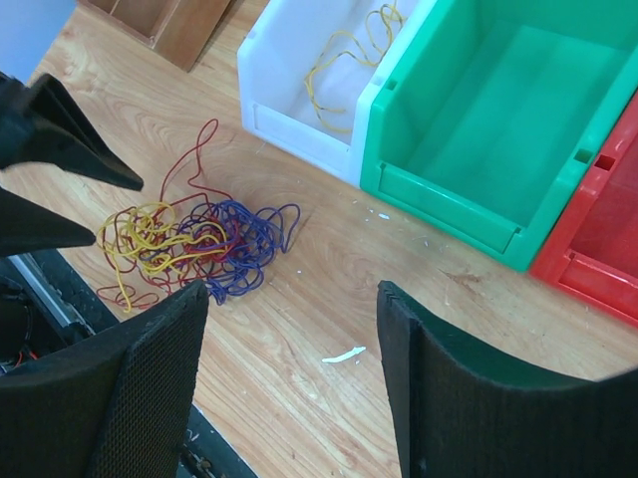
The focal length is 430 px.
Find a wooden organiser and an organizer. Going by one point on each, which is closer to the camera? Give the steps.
Wooden organiser: at (171, 24), depth ≈ 40.1 cm
Organizer: at (511, 84), depth ≈ 30.8 cm
Compare the depths: 30.8 < 40.1
Closer: organizer
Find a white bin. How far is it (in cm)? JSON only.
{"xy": [283, 45], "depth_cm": 33.4}
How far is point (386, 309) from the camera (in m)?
0.133
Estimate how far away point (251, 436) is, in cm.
32.2
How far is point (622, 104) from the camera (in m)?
0.208
